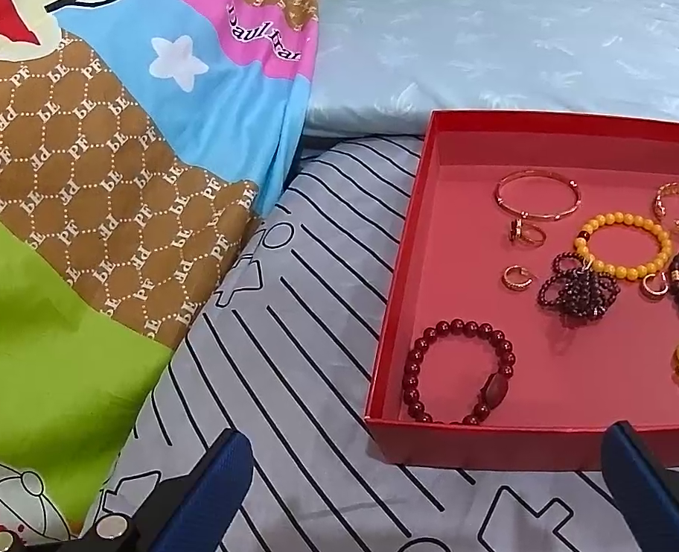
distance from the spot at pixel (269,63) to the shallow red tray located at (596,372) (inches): 16.5
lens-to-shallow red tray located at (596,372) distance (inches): 7.9
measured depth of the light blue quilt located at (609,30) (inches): 16.8
